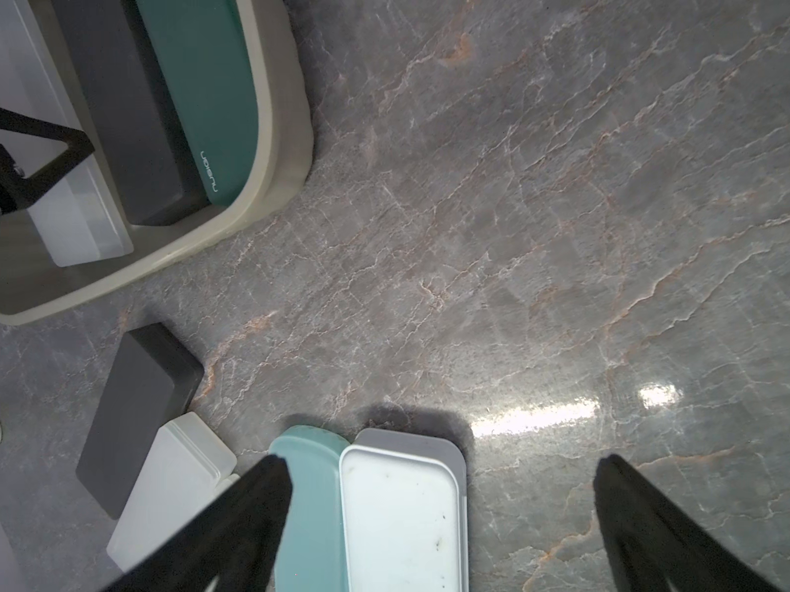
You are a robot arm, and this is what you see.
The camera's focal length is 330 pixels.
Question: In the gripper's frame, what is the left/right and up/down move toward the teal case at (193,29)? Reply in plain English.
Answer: In gripper coordinates, pointing the fingers straight at the teal case at (193,29) calls for a shift of 157 millimetres left and 132 millimetres up.

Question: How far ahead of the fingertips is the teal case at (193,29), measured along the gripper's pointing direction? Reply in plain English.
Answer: Projected onto the approach axis, the distance from the fingertips to the teal case at (193,29) comes to 193 millimetres.

